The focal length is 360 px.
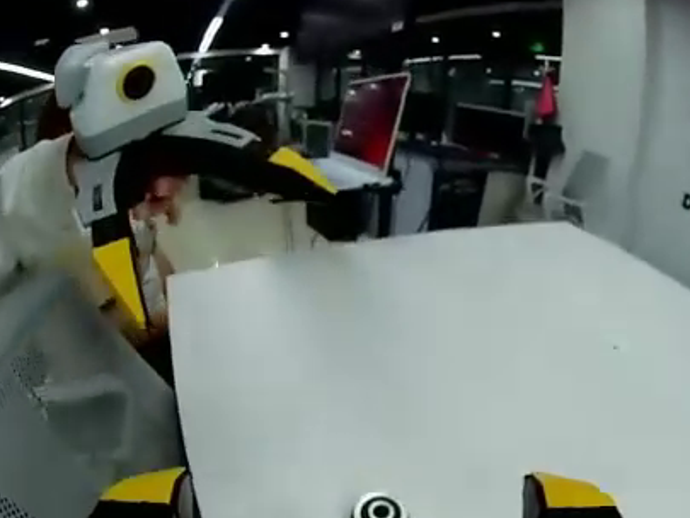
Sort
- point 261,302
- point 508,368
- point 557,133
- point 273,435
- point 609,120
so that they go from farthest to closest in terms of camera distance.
1. point 557,133
2. point 609,120
3. point 261,302
4. point 508,368
5. point 273,435

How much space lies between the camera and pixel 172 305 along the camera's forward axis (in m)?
0.496

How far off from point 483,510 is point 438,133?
2852mm

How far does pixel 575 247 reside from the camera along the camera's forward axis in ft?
2.740

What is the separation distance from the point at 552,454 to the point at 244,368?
34.8 centimetres

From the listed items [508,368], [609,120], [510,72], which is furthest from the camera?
[510,72]

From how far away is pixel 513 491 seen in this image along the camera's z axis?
243 millimetres

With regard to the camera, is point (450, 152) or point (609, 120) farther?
point (450, 152)

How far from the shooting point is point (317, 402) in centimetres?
34.5

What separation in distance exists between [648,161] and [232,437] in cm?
243.9

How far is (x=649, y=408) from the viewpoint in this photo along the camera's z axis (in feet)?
1.027

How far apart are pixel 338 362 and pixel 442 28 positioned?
3993mm

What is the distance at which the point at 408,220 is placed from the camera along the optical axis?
240.6 centimetres

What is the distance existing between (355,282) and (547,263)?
0.455 m

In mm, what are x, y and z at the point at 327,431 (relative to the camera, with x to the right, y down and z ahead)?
(-17, 162, 311)

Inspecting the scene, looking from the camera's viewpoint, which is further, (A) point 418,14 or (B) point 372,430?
(A) point 418,14

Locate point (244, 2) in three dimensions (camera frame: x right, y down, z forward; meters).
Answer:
(-1.306, -3.348, 3.652)

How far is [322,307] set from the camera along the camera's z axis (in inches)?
20.19

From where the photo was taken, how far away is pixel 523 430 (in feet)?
1.013

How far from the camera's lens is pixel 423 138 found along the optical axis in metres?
2.710

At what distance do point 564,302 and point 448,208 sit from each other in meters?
1.830

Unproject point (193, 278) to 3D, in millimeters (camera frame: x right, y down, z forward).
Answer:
(-260, 29, 578)
